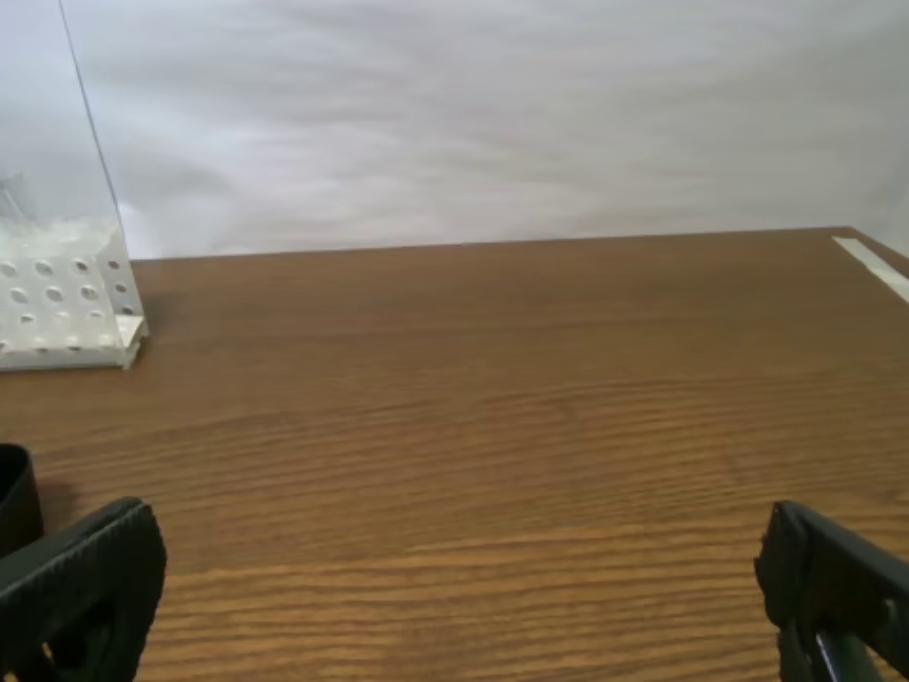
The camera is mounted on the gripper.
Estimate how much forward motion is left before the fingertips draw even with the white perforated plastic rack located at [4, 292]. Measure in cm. 29.8
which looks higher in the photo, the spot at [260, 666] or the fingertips the fingertips
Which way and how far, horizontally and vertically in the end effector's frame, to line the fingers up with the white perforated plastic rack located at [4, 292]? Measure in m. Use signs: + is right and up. (-0.308, -0.089)
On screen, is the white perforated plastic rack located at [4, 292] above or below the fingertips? above
